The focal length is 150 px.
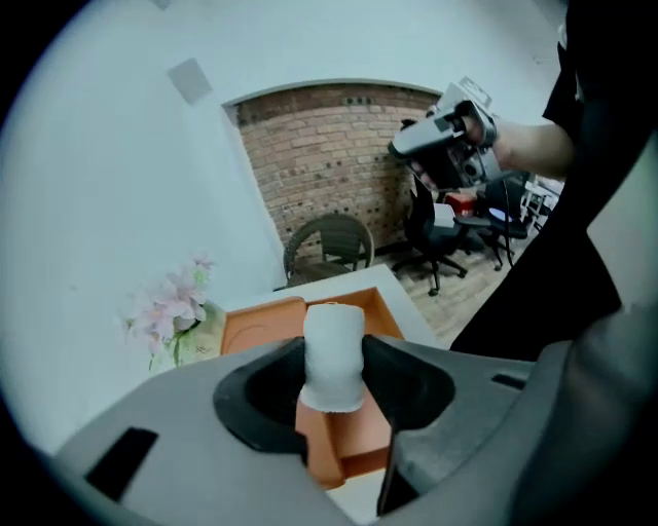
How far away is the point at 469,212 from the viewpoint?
126.7cm

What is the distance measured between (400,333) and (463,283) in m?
1.506

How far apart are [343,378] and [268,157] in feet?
3.860

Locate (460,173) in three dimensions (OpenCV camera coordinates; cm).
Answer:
(20.2, -14.0, 18.0)

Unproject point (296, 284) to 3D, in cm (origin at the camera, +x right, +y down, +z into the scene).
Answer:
(-20.4, 13.1, 93.0)

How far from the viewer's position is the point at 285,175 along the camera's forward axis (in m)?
0.971

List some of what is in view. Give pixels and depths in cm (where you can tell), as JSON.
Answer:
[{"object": "small white roll", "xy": [333, 333]}, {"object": "open orange drawer", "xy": [257, 327], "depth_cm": 21.7}]

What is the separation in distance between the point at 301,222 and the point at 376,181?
0.688 m

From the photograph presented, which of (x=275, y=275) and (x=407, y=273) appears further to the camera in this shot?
(x=407, y=273)

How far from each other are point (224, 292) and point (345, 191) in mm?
1051

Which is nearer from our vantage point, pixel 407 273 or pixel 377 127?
pixel 377 127

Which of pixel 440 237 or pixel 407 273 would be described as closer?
pixel 440 237

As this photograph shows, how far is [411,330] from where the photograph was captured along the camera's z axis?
0.253 metres

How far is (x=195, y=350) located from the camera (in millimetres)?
192

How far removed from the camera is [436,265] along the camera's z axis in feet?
3.861

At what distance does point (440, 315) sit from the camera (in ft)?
3.399

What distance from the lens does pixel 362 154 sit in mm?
986

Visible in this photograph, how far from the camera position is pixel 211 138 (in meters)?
0.557
